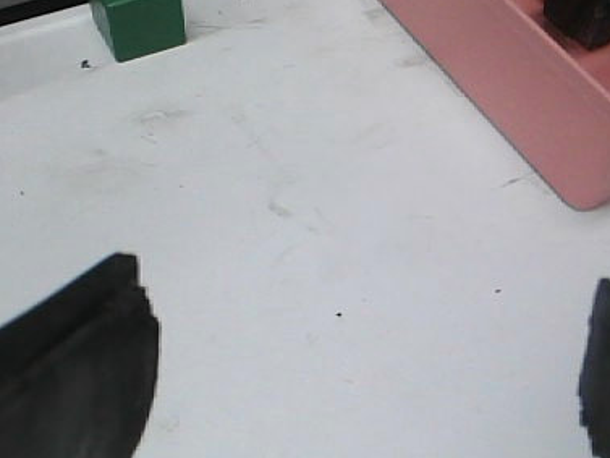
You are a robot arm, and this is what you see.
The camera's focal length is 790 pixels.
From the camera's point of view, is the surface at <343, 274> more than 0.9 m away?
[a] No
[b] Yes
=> [a]
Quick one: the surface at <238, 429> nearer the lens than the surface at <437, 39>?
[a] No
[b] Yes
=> [b]
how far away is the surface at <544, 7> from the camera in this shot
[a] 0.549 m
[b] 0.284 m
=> [a]
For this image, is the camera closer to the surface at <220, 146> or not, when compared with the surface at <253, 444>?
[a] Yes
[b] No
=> [b]
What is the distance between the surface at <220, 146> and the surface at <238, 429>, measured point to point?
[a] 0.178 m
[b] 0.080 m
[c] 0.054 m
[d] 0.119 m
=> [a]
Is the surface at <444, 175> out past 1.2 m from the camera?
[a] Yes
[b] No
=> [b]
